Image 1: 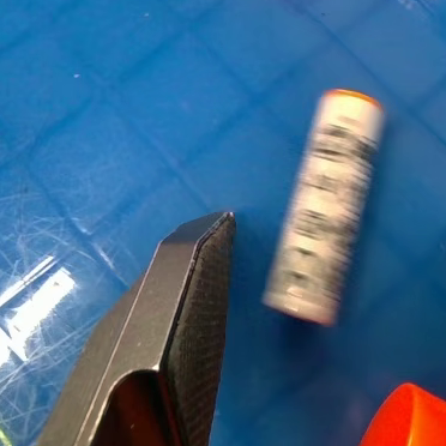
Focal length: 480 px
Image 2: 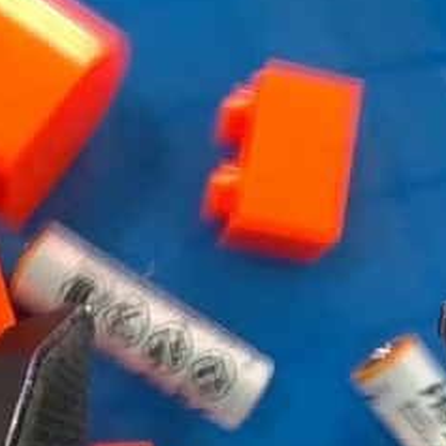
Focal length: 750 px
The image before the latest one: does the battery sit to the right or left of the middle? Right.
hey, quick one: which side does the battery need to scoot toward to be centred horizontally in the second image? Right.
